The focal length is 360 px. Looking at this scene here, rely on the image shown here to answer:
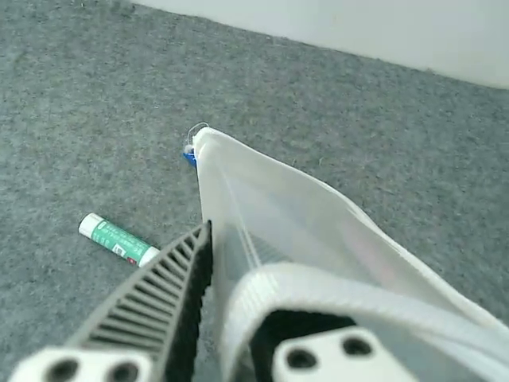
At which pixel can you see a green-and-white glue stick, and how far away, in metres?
(119, 238), 0.312 metres

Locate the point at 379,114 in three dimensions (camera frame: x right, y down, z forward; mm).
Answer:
(154, -95, 441)

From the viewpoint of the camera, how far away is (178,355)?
0.281 feet

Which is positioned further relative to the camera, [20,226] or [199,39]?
[199,39]

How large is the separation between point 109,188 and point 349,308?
300 millimetres

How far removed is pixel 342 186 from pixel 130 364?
33.6cm

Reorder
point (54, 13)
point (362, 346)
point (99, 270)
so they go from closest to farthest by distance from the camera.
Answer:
point (362, 346) < point (99, 270) < point (54, 13)

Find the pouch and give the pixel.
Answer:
(302, 230)

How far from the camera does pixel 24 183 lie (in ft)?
1.103

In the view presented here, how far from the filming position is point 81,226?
0.317m

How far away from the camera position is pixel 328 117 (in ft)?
1.394

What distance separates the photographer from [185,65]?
0.428 meters

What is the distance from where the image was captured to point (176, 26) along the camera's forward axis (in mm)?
456

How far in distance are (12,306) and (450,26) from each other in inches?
21.53

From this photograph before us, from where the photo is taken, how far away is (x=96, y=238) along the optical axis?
0.314 m

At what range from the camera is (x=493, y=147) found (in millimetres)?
444

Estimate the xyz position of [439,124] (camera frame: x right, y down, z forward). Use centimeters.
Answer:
(23.1, -8.3, 44.8)

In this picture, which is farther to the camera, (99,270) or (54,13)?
(54,13)

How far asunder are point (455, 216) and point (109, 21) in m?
0.464
